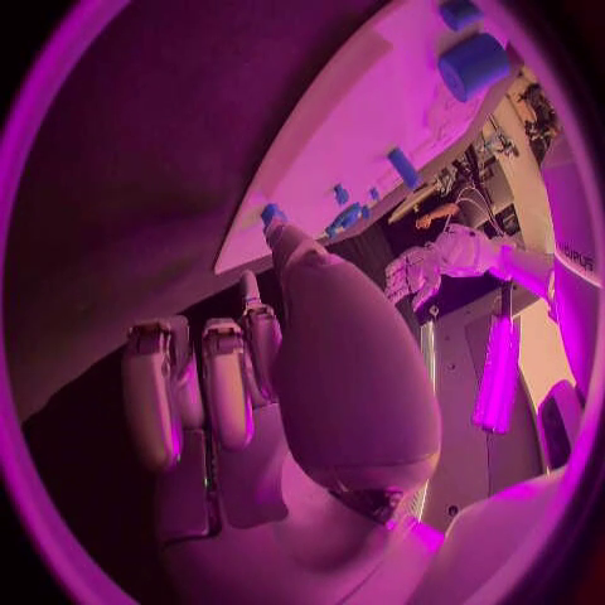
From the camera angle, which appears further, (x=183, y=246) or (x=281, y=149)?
(x=183, y=246)

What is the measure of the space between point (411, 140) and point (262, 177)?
0.569ft

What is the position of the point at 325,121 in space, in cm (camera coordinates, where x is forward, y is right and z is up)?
(6.8, 1.4, 7.5)

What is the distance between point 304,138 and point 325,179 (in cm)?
5.3

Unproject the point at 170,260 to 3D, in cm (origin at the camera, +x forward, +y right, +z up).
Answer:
(11.7, -10.6, 2.8)

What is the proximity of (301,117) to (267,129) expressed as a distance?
20 millimetres

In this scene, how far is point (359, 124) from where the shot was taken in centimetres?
7.9

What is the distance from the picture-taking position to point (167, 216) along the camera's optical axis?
81mm

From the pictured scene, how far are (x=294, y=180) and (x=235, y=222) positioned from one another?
58mm

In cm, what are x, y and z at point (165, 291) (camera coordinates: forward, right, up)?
(14.8, -14.1, 0.9)

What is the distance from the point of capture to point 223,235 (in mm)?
144

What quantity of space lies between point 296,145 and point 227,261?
0.443ft

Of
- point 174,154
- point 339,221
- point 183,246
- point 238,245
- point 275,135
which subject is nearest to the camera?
point 174,154

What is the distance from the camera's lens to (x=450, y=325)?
2.040 meters

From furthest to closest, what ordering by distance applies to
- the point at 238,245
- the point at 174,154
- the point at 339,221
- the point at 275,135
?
the point at 339,221 > the point at 238,245 > the point at 275,135 > the point at 174,154

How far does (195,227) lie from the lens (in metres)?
0.109

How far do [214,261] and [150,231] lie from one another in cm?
9.5

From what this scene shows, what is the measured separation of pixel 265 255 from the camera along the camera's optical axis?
0.249m

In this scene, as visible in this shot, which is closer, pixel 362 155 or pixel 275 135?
pixel 275 135

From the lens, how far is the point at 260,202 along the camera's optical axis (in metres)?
0.126

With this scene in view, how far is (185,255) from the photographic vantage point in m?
0.127

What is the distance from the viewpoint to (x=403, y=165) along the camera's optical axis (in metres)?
0.128

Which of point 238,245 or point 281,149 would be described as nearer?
point 281,149
